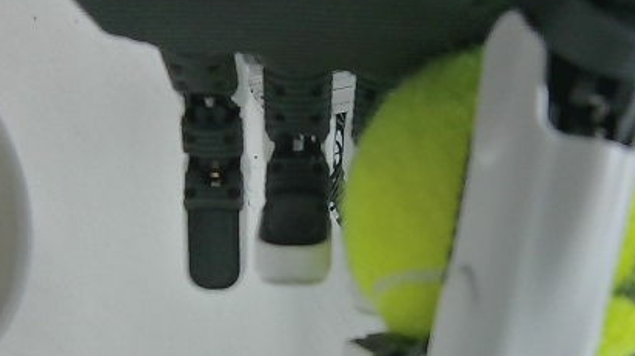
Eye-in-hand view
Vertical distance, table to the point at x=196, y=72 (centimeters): 16.5
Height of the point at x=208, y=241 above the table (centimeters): 15.0
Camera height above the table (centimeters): 23.4
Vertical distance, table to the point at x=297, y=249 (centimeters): 17.1
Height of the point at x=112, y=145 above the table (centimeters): 0.0
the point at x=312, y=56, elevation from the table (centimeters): 20.6
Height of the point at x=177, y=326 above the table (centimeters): 0.0
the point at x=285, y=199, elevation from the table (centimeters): 17.0
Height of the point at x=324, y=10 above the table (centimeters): 21.1
